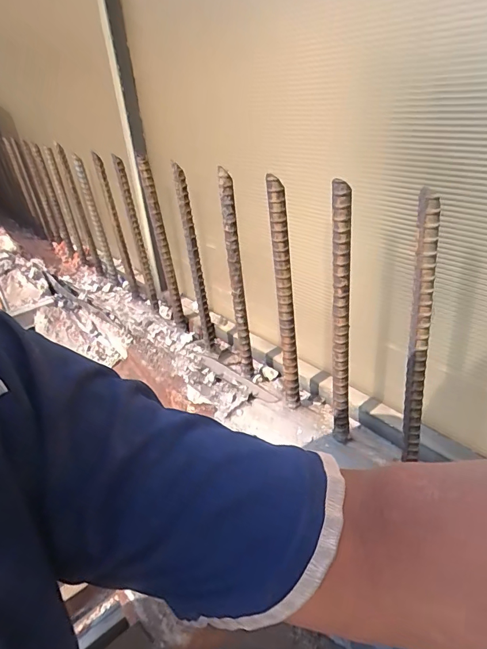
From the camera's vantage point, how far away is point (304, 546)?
0.651ft

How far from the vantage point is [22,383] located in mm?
187

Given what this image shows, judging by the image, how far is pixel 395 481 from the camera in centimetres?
22.4

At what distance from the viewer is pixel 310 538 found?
199 mm

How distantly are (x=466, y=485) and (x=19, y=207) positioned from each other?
1911 mm

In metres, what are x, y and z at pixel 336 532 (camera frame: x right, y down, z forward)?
(0.045, 0.100, 0.207)

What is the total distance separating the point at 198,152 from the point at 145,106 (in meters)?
0.16

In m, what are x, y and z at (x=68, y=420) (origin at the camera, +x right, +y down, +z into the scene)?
(-0.078, 0.043, 0.193)

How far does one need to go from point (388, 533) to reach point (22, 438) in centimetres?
17.4

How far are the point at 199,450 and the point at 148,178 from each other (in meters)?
0.62

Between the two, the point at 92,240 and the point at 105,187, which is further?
the point at 92,240

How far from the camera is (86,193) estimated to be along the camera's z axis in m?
0.99

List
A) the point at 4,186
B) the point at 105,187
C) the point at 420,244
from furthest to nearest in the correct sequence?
1. the point at 4,186
2. the point at 105,187
3. the point at 420,244

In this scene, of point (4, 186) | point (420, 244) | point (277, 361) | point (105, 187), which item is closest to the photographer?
point (420, 244)

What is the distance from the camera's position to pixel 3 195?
1.76 metres

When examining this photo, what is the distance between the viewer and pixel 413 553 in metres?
0.20

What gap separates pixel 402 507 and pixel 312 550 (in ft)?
0.16

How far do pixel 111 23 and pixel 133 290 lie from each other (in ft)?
1.71

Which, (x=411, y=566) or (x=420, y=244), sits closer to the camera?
(x=411, y=566)

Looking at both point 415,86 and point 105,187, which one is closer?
point 415,86

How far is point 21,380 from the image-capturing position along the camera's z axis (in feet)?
0.62

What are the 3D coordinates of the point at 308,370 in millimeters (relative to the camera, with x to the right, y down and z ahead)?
(107, 76, 712)

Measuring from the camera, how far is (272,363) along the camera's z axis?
0.73 meters
